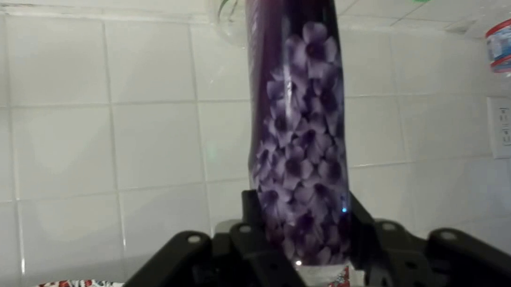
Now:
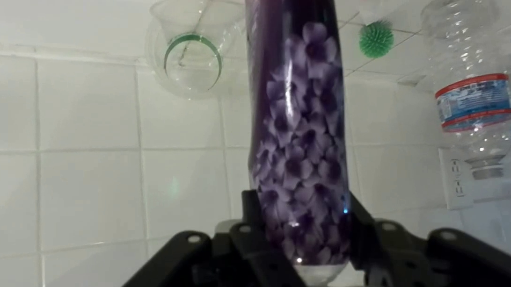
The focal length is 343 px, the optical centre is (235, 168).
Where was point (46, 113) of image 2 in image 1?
[114, 70]
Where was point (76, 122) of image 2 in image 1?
[141, 78]
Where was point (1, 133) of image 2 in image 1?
[79, 88]
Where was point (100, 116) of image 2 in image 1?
[160, 71]
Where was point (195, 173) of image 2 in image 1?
[246, 123]
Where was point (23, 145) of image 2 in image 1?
[98, 99]
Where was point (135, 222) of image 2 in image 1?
[195, 166]
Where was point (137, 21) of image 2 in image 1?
out of view
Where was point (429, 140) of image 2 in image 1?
[477, 89]
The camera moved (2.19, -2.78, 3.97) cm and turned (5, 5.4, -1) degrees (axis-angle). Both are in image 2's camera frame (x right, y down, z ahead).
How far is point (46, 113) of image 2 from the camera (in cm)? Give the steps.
In image 1: (114, 70)
Lens distortion: small
Corrected for the turn = (114, 70) rotated by (-5, -5.4, 1) degrees = (81, 96)
Shift in x = 81 - 46 = 35 px
Pixels from centre = 81 - 235 = -154 px
Depth = (focal length * move right - pixels from centre * move ahead) / shift = (343 * 2.19 - (-154) * 3.97) / 35 = (751.17 - (-611.38)) / 35 = 1362.55 / 35 = 38.9 cm
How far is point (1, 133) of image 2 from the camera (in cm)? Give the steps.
In image 1: (79, 88)
Lens distortion: small
Corrected for the turn = (79, 88) rotated by (-5, -5.4, 1) degrees = (42, 113)
Shift in x = 42 - 1 = 41 px
Pixels from centre = 42 - 235 = -193 px
Depth = (focal length * move right - pixels from centre * move ahead) / shift = (343 * 2.19 - (-193) * 3.97) / 41 = (751.17 - (-766.21)) / 41 = 1517.38 / 41 = 37.0 cm
